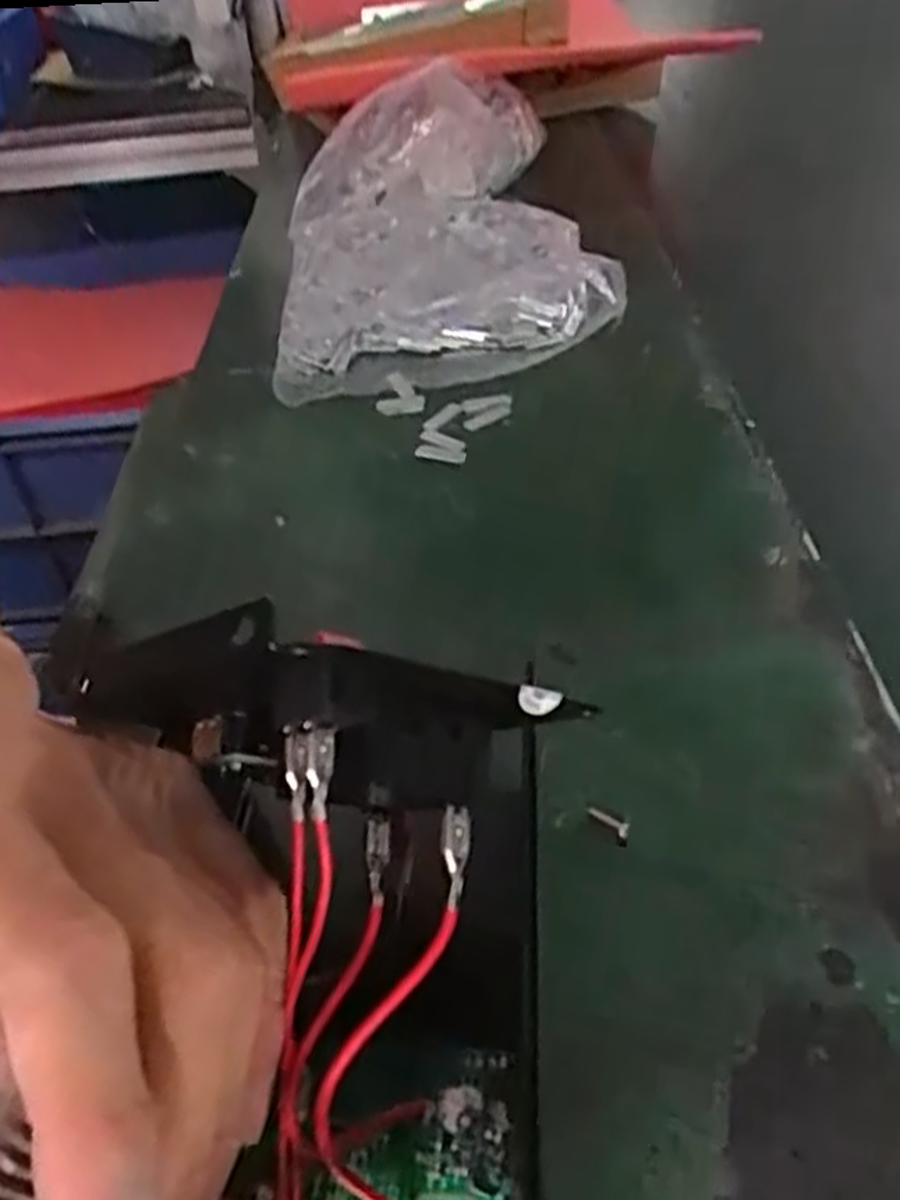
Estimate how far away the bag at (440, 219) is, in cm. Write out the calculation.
Edges: (288, 278), (625, 276)
Actual size: about 19.9 cm
Size in pixels = sqrt((625 - 288)^2 + (278 - 276)^2) = 337 px
Focal length: about 950 px
Depth = focal length * actual size / size in pixels = 950 * 19.9 / 337 = 56.1 cm
